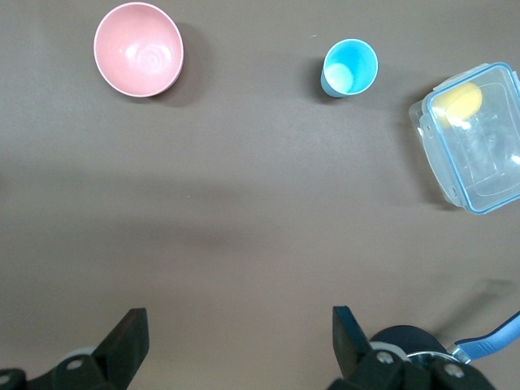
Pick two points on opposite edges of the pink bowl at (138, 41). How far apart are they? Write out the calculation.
Real span ≈ 13.3 cm
Edges: (93, 49), (183, 49)
Span in pixels = 183 − 93 = 90 px
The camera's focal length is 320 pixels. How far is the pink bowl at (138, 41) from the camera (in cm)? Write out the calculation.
Distance from the camera = focal length × real span ÷ span in pixels = 320 × 13.3 ÷ 90 = 47.3 cm
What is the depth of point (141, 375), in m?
0.604
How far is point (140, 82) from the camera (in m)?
0.510
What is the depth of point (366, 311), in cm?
58.2
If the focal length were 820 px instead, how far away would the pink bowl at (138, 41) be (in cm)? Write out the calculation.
Distance from the camera = focal length × real span ÷ span in pixels = 820 × 13.3 ÷ 90 = 121.2 cm
